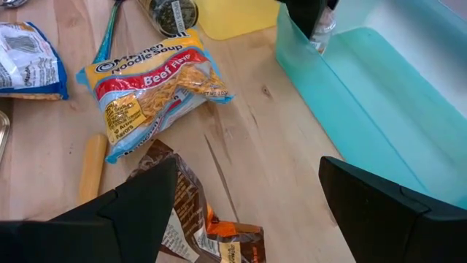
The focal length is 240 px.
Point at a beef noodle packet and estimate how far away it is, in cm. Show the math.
Pixel: (149, 92)
Endpoints: (131, 55), (169, 126)
Size in pixels = sqrt((169 - 131)^2 + (126 - 55)^2) = 81 px
Real size ≈ 7.5 cm
Distance = focal length * real size / size in pixels = 240 * 7.5 / 81 = 22.2 cm
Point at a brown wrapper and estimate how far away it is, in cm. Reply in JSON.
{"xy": [194, 218], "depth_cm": 15.9}
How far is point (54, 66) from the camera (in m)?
0.246
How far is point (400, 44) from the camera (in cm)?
32.5
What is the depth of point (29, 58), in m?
0.231
